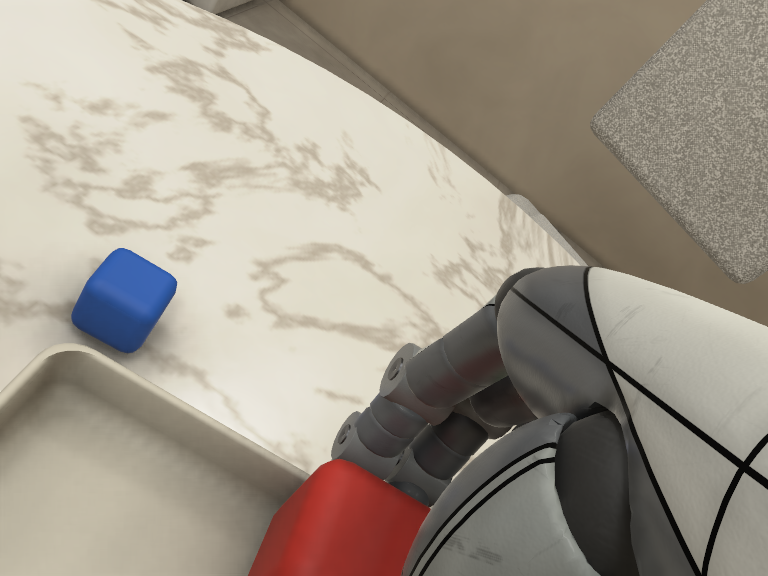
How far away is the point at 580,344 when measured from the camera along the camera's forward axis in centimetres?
9.8

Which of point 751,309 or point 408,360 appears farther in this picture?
point 751,309

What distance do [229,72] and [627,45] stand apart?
222.9cm

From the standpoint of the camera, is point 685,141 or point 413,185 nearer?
point 413,185

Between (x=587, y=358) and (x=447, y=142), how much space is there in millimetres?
2787

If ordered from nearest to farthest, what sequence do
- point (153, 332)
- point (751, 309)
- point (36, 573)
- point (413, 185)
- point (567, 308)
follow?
point (567, 308) < point (36, 573) < point (153, 332) < point (413, 185) < point (751, 309)

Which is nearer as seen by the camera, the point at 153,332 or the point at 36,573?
the point at 36,573

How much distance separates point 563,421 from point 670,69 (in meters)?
1.362

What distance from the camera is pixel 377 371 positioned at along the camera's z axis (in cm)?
47.1

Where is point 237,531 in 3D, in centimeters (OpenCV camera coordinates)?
(-4.1, 6.7, 18.3)

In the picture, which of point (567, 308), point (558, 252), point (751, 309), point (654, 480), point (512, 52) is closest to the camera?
point (654, 480)

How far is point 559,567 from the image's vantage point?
0.259 feet

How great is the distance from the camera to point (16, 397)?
0.521 ft

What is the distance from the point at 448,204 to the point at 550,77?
6.907 feet

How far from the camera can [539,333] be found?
4.35 inches

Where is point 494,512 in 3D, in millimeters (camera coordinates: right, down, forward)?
(14, 29, 85)

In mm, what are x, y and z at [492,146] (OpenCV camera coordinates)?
(459, -598, 2790)

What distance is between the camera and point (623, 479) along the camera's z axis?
0.256 ft

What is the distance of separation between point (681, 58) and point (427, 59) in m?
1.554

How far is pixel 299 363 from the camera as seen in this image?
43.2cm

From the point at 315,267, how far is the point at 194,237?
96 millimetres

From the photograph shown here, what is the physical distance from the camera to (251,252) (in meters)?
0.472

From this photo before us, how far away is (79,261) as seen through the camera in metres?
0.382
